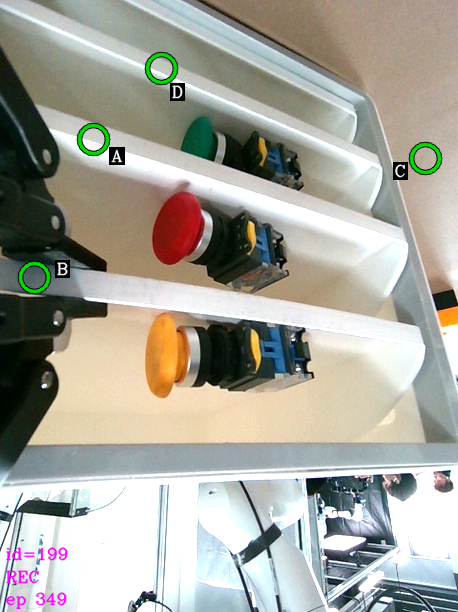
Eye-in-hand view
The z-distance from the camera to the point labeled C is 0.374 meters.
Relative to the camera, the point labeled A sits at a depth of 0.159 meters.
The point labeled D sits 0.200 meters from the camera.
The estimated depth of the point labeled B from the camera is 0.129 meters.
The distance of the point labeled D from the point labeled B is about 0.143 meters.
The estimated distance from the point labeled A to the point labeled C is 0.348 meters.
